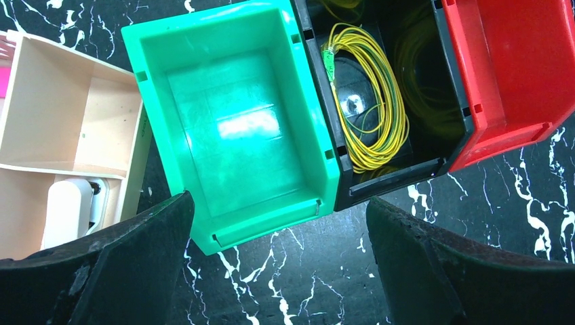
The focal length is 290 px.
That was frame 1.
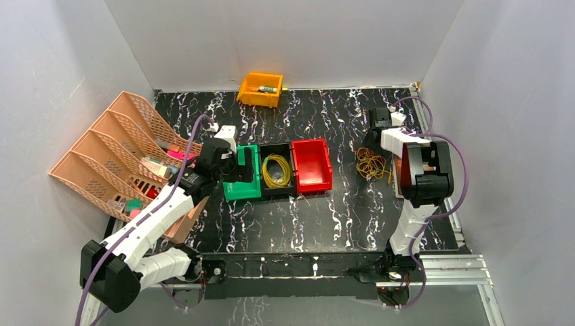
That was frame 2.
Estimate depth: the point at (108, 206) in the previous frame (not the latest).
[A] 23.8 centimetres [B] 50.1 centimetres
A

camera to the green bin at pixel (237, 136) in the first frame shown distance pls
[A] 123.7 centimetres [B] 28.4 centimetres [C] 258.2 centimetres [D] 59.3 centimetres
B

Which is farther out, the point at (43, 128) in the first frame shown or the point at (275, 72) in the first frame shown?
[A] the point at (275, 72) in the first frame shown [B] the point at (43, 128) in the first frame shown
A

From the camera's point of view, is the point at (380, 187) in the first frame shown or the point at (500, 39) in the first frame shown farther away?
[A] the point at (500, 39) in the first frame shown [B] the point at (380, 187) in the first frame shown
A

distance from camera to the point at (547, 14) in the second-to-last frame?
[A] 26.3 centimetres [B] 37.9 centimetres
A

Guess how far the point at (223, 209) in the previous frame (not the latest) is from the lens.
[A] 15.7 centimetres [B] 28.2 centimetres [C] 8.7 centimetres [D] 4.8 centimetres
B

